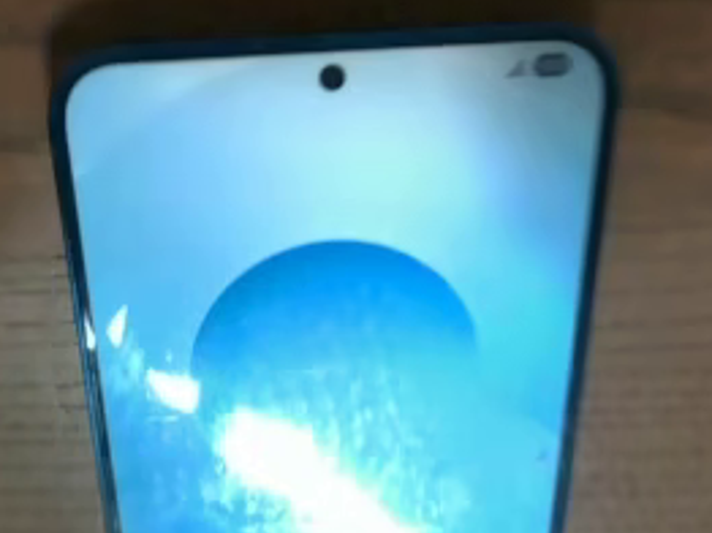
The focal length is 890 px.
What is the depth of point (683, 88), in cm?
12.4
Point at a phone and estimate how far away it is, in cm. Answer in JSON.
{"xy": [330, 191], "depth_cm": 12.3}
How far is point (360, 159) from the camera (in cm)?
12.1
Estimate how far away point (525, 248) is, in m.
0.127
